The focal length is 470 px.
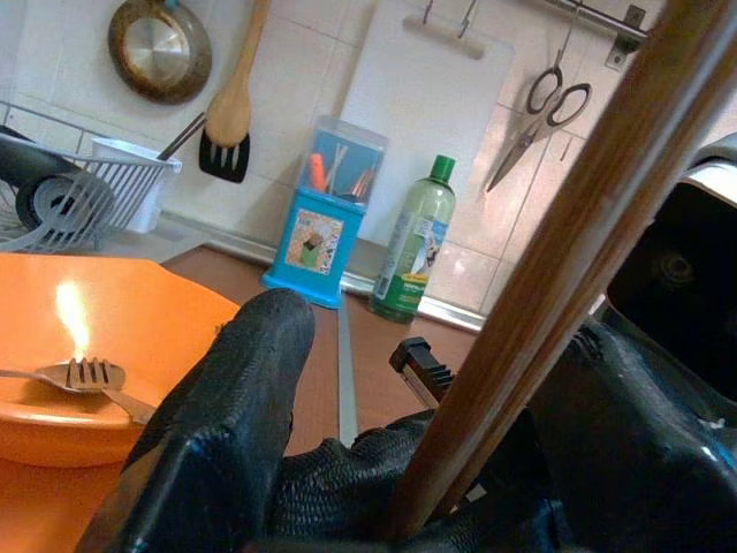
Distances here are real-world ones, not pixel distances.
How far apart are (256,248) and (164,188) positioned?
0.198m

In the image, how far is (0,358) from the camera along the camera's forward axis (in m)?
0.248

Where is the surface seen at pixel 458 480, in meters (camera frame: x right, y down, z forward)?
(0.014, 0.031, 0.071)

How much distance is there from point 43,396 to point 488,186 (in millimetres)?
686

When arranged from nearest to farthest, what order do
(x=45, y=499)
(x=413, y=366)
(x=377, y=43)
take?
1. (x=413, y=366)
2. (x=45, y=499)
3. (x=377, y=43)

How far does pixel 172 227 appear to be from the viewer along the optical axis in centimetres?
70.7

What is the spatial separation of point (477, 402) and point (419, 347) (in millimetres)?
110

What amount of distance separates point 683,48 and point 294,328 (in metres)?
0.072

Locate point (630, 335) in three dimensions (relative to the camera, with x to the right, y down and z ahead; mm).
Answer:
(71, 16, 127)

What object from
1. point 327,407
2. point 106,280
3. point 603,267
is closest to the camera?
point 603,267

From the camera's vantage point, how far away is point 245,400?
6.4 cm

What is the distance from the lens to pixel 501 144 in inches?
30.11

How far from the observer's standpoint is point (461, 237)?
2.640ft

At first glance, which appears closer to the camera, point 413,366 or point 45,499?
point 413,366

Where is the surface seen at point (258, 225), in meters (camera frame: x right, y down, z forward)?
(-0.187, -0.087, 0.777)

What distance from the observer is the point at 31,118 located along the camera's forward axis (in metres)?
0.713

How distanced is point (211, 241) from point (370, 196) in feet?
0.852

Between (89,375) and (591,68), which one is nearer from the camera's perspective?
(89,375)

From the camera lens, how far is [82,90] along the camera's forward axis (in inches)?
27.87

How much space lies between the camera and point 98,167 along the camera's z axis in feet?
1.510

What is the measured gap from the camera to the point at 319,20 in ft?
2.327

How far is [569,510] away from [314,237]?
1.948 ft

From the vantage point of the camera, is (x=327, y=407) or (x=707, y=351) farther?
(x=327, y=407)
